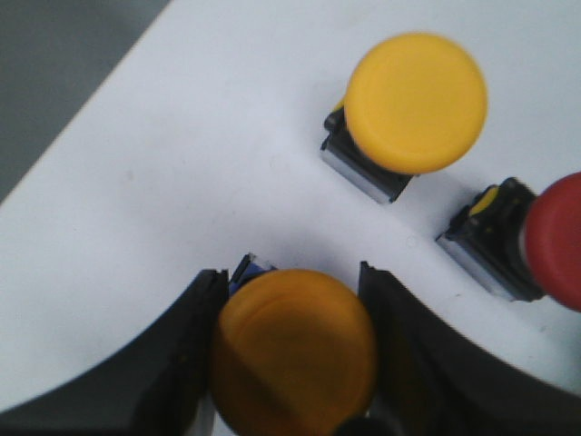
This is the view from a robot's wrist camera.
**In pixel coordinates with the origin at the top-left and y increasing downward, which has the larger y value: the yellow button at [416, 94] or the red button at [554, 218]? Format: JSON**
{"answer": "the red button"}

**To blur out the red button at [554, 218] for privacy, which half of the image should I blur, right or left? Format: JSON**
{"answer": "right"}

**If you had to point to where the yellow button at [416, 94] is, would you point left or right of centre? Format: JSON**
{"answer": "right"}

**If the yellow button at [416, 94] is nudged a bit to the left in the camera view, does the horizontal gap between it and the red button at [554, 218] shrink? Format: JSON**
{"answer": "no"}

